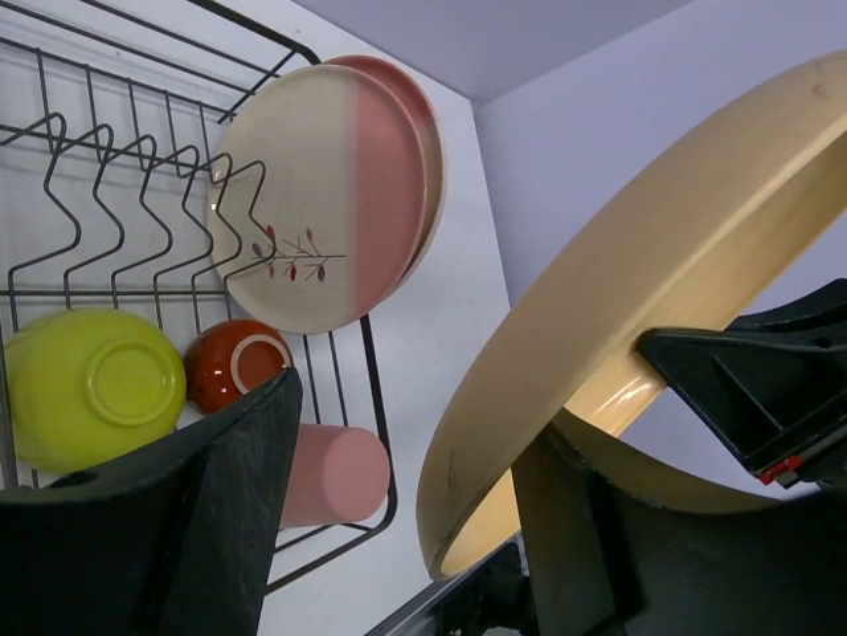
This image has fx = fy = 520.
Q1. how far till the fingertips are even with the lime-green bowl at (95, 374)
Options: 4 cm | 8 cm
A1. 8 cm

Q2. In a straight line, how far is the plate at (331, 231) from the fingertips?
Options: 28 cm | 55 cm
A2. 28 cm

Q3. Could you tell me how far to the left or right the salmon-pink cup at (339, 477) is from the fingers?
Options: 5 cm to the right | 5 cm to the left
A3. 5 cm to the left

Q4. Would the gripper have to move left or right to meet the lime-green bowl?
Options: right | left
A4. left

